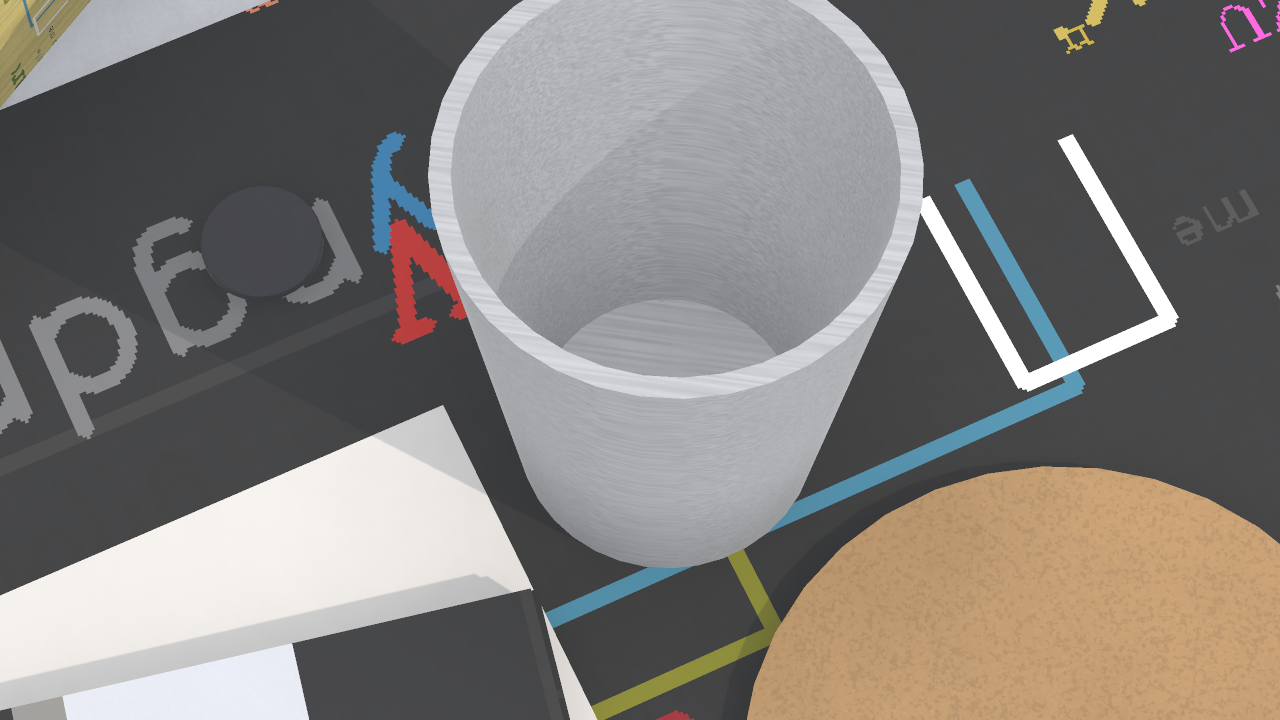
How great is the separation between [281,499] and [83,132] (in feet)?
0.234

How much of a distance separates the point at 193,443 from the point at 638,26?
108mm

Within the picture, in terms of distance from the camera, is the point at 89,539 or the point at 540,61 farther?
the point at 89,539

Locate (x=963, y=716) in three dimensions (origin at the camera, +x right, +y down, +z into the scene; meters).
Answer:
(0.048, 0.053, 0.564)

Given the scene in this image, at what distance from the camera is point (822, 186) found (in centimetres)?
54.2

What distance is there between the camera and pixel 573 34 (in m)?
0.523

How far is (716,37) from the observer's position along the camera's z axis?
52.8cm

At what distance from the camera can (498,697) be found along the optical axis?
559mm

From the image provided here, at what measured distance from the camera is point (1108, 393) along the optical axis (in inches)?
23.22

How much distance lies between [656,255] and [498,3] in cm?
6.1

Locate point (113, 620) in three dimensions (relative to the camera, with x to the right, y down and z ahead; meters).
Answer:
(-0.079, 0.039, 0.574)

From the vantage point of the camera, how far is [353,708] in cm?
55.8

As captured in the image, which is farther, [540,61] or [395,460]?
[395,460]

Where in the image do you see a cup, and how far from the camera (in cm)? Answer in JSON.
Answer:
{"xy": [673, 251], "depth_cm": 57.9}

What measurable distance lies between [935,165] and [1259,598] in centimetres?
8.8

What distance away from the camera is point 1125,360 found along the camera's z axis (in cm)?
59.2

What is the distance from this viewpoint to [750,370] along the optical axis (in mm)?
493

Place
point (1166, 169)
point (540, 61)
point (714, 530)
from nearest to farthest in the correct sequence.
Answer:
point (540, 61) → point (714, 530) → point (1166, 169)
